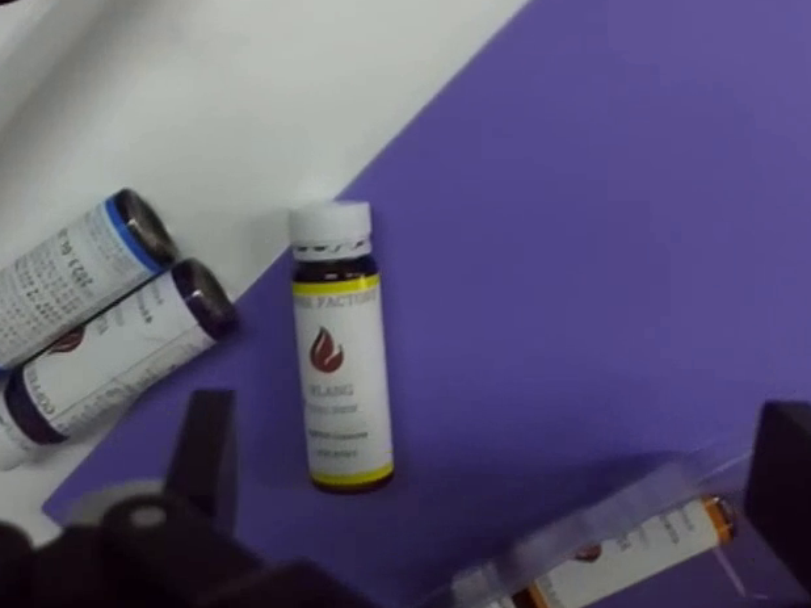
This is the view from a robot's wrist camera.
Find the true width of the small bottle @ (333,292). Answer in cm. 2 cm
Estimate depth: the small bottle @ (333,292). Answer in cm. 25 cm
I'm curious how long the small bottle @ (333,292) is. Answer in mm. 78 mm
